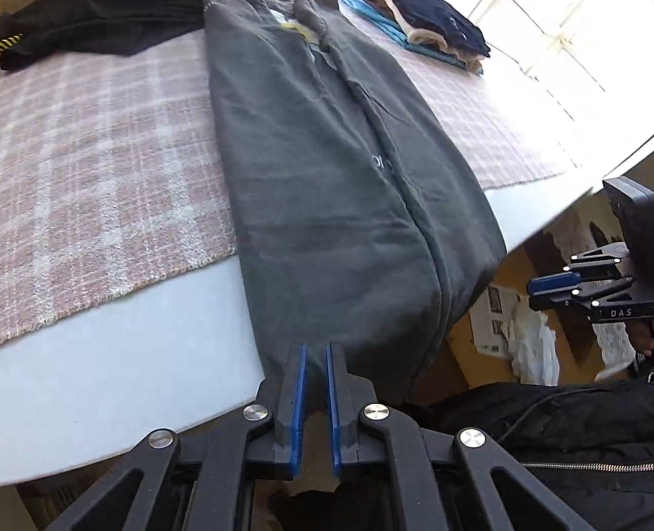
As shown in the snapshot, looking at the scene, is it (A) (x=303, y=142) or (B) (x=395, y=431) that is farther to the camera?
(A) (x=303, y=142)

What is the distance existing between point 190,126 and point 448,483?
24.5 cm

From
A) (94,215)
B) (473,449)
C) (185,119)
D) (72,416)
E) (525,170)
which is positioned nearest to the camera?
(473,449)

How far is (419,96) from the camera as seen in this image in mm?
323

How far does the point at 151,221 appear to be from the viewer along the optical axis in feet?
0.504

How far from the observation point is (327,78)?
0.904 feet

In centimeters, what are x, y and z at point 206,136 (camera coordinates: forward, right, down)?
(19.5, -8.5, -9.2)

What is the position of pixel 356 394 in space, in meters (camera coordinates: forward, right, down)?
(0.094, 0.010, 0.042)

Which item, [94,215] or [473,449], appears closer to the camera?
[473,449]

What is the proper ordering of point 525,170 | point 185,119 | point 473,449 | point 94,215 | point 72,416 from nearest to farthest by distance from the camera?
point 473,449, point 72,416, point 94,215, point 185,119, point 525,170

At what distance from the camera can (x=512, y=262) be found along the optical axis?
0.980 metres

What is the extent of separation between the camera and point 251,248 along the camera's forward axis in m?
0.166

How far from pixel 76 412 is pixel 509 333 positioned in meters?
1.052

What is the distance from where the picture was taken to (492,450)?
2.43 inches

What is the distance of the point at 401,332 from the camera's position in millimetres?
179

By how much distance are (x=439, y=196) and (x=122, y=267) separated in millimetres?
244

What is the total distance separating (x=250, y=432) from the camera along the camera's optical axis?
0.239 ft

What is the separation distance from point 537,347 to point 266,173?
0.980 metres

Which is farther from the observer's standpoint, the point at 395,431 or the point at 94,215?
the point at 94,215

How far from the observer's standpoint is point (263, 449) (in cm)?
7.1

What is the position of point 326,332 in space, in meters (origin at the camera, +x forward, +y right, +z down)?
(0.162, 0.000, 0.036)

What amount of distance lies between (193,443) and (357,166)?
0.200m

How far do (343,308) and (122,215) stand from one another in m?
0.138
